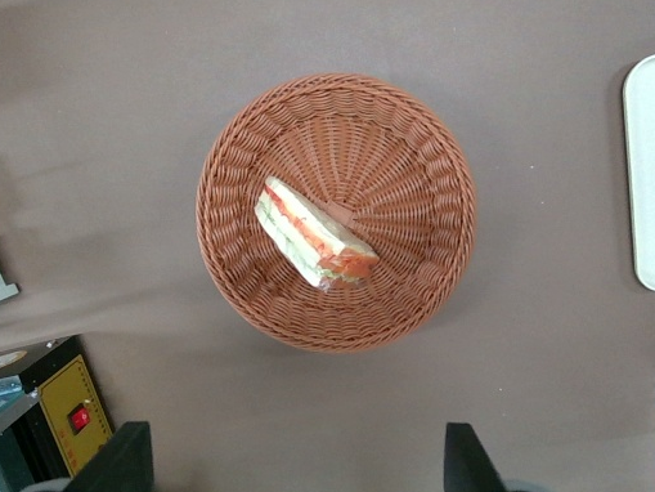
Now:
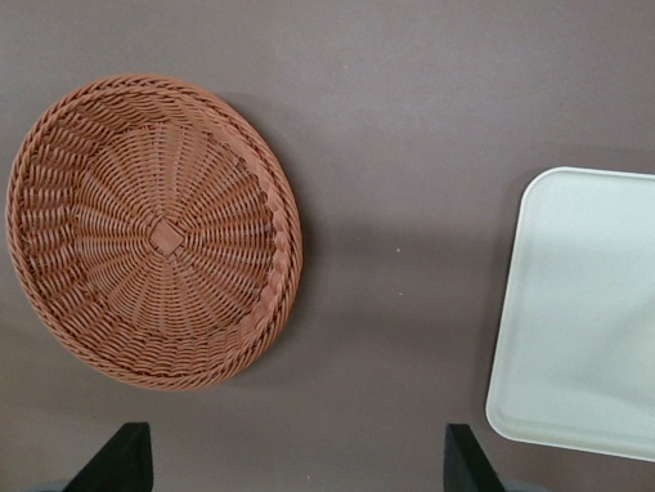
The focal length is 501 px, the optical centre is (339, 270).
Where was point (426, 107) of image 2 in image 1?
[528, 42]
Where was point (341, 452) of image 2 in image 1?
[524, 357]
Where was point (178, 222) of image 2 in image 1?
[346, 199]
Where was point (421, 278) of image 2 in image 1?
[557, 184]
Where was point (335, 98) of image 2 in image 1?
[451, 57]
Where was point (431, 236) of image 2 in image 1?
[557, 146]
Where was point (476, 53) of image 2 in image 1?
out of view
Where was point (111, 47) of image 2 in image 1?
[245, 69]
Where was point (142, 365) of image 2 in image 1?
[348, 333]
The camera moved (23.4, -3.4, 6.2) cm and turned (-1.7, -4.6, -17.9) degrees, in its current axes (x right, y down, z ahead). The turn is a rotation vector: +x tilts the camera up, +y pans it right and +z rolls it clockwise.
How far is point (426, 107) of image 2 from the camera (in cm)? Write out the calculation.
Match in image 1: (528, 42)
Lens distortion: small
With the camera's turn undone = (528, 42) rotated by (1.7, 4.6, 17.9) degrees = (645, 94)
Disparity in x = 645 - 426 = 219 px
Pixels from centre = 645 - 339 = 306 px
Depth = (focal length * move right - pixels from centre * move ahead) / disparity = (501 * 23.4 - 306 * 6.2) / 219 = (11723.4 - 1897.2) / 219 = 9826.2 / 219 = 44.9 cm
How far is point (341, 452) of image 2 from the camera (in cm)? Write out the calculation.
Match in image 1: (524, 357)
Lens distortion: small
With the camera's turn undone = (524, 357) rotated by (1.7, 4.6, 17.9) degrees = (534, 405)
Disparity in x = 534 - 341 = 193 px
Pixels from centre = 534 - 339 = 195 px
Depth = (focal length * move right - pixels from centre * move ahead) / disparity = (501 * 23.4 - 195 * 6.2) / 193 = (11723.4 - 1209) / 193 = 10514.4 / 193 = 54.5 cm
